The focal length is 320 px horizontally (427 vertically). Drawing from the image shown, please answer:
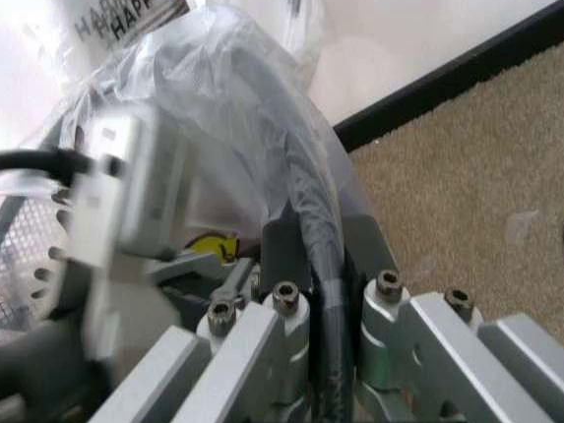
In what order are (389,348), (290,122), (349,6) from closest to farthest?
(389,348) < (290,122) < (349,6)

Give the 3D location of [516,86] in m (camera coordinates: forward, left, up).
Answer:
(0.423, -0.309, 0.124)

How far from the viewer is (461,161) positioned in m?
0.425

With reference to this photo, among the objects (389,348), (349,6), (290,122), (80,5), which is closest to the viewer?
(389,348)

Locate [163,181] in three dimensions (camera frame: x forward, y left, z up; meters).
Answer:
(0.114, 0.042, 0.008)

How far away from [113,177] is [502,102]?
1.582 ft

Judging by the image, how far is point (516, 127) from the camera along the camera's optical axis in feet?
1.334

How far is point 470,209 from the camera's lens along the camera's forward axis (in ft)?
1.307

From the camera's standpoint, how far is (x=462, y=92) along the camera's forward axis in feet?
1.487

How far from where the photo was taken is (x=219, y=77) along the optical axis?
0.119 metres

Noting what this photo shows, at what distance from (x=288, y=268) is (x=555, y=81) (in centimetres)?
47.6

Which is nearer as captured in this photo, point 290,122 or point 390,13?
point 290,122

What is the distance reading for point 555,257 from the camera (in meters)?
0.341

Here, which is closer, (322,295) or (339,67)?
(322,295)

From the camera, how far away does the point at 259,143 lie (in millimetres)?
123

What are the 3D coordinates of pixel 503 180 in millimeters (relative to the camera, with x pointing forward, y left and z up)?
(392, -271, 28)

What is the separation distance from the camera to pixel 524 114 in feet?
1.337

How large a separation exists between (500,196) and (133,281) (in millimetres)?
423

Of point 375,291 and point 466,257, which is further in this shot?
point 466,257

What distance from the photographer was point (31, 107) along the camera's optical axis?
425 mm

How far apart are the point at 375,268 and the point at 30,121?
1.711ft

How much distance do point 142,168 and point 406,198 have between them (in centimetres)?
40.2

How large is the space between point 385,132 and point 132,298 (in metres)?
0.451
